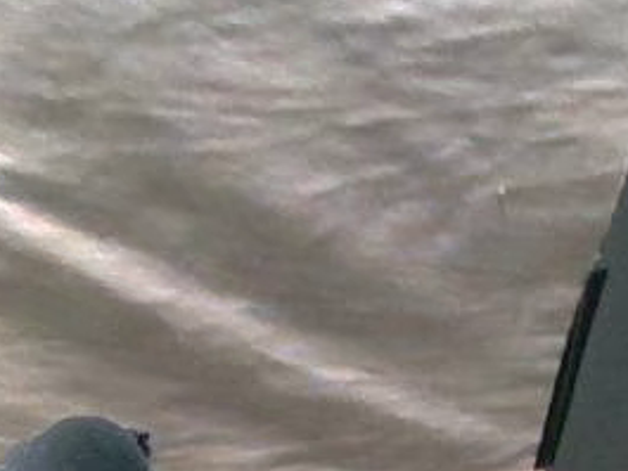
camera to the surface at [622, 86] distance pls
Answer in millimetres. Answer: 422 millimetres.
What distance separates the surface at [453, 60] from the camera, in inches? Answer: 15.8 inches.
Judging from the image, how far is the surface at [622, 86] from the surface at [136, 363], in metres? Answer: 0.241 metres.
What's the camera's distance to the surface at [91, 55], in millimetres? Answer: 380 millimetres.
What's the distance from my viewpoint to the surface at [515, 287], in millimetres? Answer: 445 millimetres.
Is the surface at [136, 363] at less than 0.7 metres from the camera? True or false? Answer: True.
